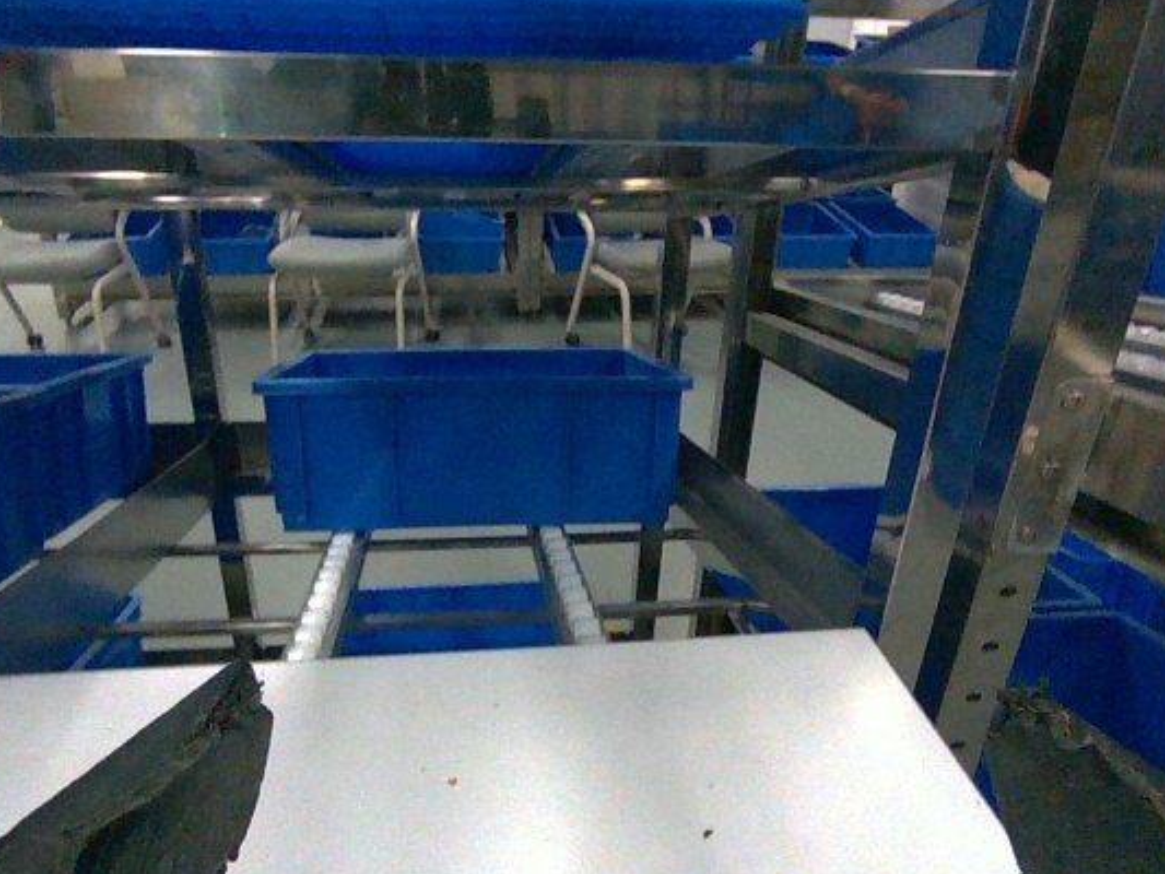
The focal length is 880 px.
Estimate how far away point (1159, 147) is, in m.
0.48
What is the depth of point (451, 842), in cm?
43.0
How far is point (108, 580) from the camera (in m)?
0.85
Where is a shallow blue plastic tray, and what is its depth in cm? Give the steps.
Position in the image: (416, 438)
Endpoints: (268, 443), (675, 433)
Apparent size = √((675 − 268)² + (443 − 433)²) = 407 px
Real size ≈ 44.5 cm
Distance = focal length × real size / apparent size = 880 × 44.5 / 407 = 96.2 cm
